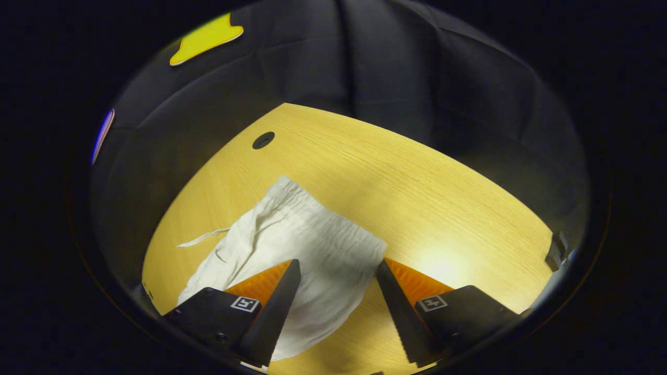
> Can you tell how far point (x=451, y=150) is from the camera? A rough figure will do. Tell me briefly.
Around 44 centimetres.
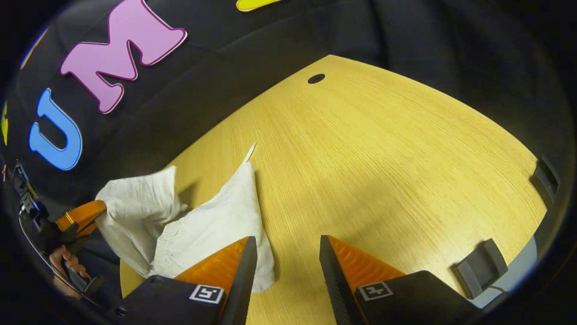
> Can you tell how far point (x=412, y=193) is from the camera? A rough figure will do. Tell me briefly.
Around 21 centimetres.
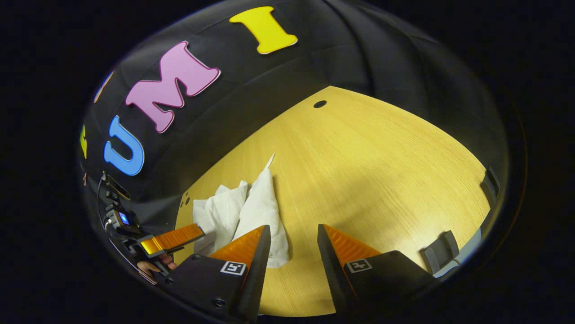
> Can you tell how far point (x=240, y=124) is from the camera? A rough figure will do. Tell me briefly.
Around 63 centimetres.
